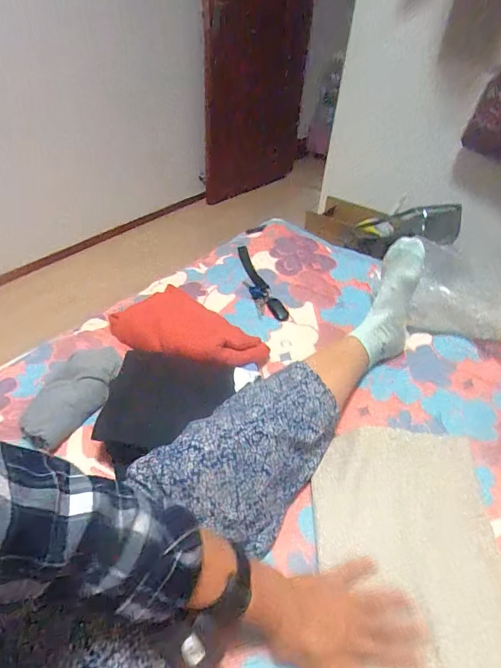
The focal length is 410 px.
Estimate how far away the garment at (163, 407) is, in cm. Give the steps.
Endpoints: (111, 461), (233, 369)
True size: about 23.2 cm
Apparent size = sqrt((233 - 111)^2 + (461 - 369)^2) = 153 px
Distance from the camera = focal length * true size / apparent size = 410 * 23.2 / 153 = 62.2 cm
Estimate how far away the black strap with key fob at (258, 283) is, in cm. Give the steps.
Endpoints: (237, 247), (286, 321)
True size: about 19.2 cm
Apparent size = sqrt((286 - 237)^2 + (321 - 247)^2) = 89 px
Distance from the camera = focal length * true size / apparent size = 410 * 19.2 / 89 = 88.4 cm
